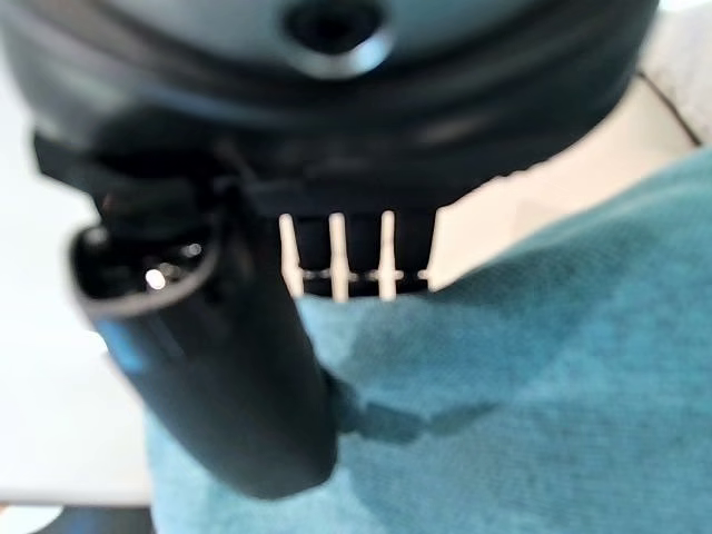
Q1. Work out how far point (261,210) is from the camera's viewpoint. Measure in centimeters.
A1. I'd say 6.4 cm.

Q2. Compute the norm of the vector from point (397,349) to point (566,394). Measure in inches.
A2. 1.8 in or so.

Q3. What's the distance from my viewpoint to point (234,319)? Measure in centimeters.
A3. I'd estimate 6.8 cm.

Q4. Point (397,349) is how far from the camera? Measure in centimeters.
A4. Estimated at 10.4 cm.

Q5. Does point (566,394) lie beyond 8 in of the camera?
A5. No.

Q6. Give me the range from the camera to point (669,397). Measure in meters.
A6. The camera is 0.078 m from point (669,397).

